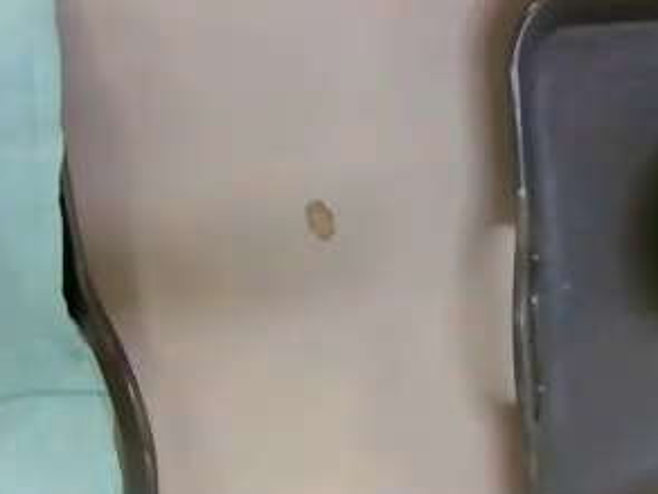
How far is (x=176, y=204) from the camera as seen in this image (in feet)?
0.989

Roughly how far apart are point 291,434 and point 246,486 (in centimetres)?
3.1

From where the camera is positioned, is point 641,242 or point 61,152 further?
point 641,242

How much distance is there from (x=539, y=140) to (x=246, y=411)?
166 mm

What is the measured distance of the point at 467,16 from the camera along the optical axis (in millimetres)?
326

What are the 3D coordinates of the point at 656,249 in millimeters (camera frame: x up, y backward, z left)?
(0, -356, -151)

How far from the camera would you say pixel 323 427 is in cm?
35.3

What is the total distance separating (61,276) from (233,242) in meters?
0.068

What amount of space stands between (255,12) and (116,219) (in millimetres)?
92

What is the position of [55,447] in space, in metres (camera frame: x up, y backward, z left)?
(-0.074, -0.289, 0.103)

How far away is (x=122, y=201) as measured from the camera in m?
0.292

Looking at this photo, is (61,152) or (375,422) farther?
(375,422)

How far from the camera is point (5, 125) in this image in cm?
24.7

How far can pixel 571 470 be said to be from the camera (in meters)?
0.372

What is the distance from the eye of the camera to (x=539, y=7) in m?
0.305

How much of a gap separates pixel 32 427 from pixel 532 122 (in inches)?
9.02

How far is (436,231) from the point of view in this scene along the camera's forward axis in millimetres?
347

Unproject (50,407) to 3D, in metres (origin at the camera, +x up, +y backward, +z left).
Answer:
(-0.058, -0.286, 0.103)

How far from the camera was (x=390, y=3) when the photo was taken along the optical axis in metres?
0.313

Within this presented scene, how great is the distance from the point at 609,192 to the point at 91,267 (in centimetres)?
21.8

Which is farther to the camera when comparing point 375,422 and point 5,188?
point 375,422
